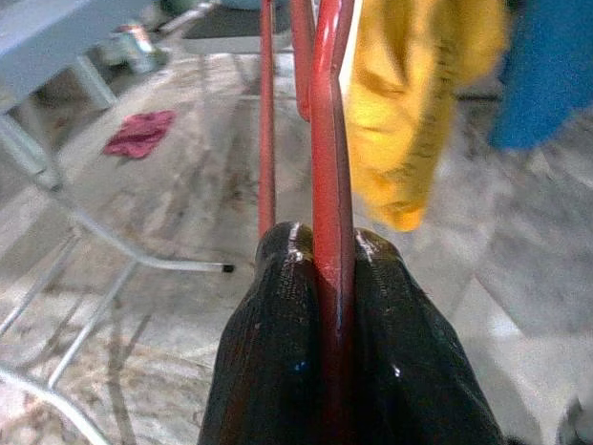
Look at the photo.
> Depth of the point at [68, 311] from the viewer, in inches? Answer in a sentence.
The camera sees the point at [68, 311] at a depth of 40.7 inches.
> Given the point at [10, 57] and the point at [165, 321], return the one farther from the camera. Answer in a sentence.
Depth comparison of the point at [10, 57] and the point at [165, 321]: the farther is the point at [165, 321].
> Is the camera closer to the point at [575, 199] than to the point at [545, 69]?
no
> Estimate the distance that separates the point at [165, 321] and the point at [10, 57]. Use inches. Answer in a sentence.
distance from the point at [165, 321] to the point at [10, 57] is roughly 28.6 inches
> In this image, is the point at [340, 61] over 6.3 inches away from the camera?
no
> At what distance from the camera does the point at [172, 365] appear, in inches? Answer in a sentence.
Looking through the camera, the point at [172, 365] is about 35.4 inches away.
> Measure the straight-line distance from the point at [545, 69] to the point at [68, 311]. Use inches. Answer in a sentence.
The point at [545, 69] and the point at [68, 311] are 51.5 inches apart.
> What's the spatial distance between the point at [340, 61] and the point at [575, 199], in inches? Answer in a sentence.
The point at [340, 61] and the point at [575, 199] are 46.2 inches apart.
